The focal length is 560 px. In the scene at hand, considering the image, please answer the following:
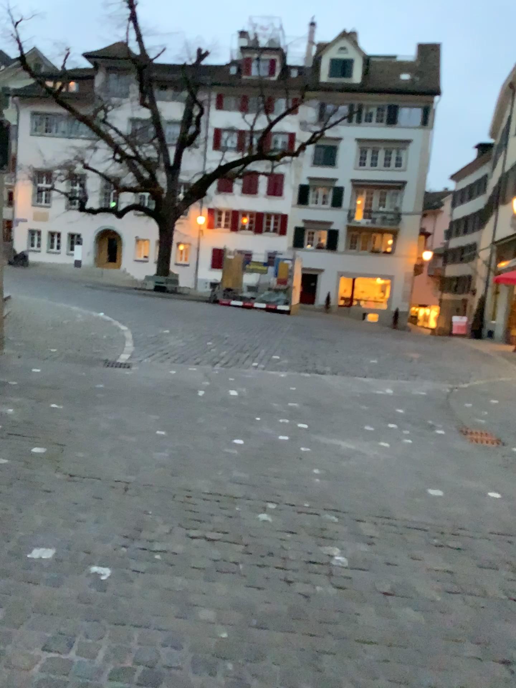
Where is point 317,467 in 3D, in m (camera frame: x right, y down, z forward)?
(0.47, 1.02, 4.37)

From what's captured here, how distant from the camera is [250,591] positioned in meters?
2.48

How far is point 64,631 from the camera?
2.05 m

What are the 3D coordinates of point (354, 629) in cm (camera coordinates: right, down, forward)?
(40, 119, 230)

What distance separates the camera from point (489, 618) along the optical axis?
98.7 inches

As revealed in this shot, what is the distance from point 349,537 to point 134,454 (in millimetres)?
1719

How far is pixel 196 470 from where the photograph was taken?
3959 millimetres

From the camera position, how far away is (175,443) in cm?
450

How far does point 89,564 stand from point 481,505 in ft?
9.03

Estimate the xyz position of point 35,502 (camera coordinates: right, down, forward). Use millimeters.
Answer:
(-1227, 918, 3119)

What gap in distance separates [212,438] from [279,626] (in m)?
2.56

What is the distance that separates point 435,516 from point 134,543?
198cm

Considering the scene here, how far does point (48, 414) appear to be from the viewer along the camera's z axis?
482cm

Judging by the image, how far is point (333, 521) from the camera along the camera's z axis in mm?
3379

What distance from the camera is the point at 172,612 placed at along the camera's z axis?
88.6 inches

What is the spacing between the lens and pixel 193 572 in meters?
2.58
